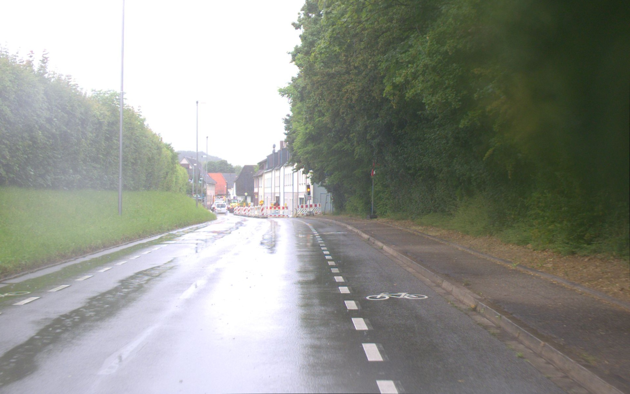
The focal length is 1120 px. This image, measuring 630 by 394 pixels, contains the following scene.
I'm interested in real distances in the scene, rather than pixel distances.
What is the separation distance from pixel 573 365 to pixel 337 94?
106 ft

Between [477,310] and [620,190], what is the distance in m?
7.01

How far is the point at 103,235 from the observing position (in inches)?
1084

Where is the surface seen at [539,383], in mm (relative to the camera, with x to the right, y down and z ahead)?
(1717, 1431, 8512)

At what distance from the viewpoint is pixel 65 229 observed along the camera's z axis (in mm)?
27161

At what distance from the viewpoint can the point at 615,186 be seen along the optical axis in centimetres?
1964

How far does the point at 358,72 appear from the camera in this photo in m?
36.0

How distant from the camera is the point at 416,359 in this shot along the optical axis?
9.88 m

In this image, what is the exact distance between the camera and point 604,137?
1606 cm

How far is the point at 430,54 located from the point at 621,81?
978 cm

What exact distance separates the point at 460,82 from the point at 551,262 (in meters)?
5.97

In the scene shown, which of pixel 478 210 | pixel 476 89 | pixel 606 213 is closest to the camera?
pixel 606 213

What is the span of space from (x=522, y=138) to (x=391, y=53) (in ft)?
25.8

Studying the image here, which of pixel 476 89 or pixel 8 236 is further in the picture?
pixel 476 89

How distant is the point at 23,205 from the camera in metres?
27.2

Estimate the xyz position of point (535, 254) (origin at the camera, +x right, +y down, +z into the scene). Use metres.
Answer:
(4.24, 1.17, 21.40)

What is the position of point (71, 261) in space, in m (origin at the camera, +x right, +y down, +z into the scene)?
(-4.90, 1.38, 22.85)

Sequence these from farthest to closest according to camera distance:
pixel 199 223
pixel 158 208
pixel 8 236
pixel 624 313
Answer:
pixel 199 223, pixel 158 208, pixel 8 236, pixel 624 313

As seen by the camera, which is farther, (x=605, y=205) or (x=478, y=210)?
(x=478, y=210)

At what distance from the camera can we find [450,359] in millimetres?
9691

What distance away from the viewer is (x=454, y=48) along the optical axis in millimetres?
23885

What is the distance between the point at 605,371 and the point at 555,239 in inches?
509

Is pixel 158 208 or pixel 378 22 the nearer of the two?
pixel 378 22
